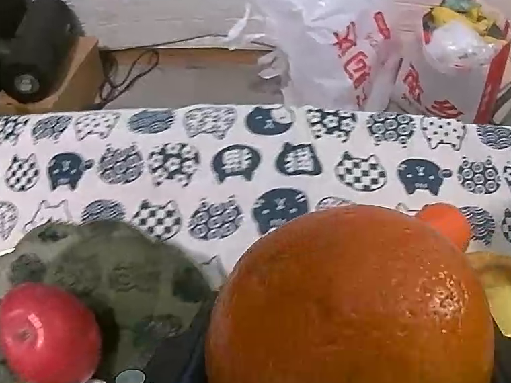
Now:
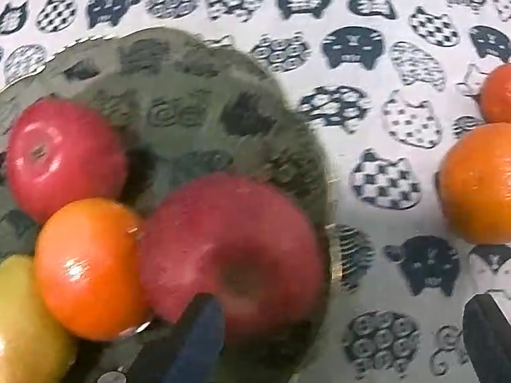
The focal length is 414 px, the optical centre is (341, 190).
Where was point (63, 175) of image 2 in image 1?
[47, 355]
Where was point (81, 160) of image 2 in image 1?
[60, 344]
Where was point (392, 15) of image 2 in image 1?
[317, 170]
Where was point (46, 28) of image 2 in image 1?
[15, 186]
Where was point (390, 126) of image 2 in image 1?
hidden
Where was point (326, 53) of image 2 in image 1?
[256, 218]
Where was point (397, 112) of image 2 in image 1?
hidden
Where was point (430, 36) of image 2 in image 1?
[357, 182]
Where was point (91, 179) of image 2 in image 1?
[65, 351]
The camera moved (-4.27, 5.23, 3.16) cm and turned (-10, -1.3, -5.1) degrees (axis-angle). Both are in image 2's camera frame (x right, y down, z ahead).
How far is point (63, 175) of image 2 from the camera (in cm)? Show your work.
Same point in image 1: (47, 355)
Lens distortion: too large to triangulate
Depth by eye ≈ 16.9 cm
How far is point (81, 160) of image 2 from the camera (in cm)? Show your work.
Same point in image 1: (60, 344)
Lens distortion: too large to triangulate
Depth by eye ≈ 17.5 cm
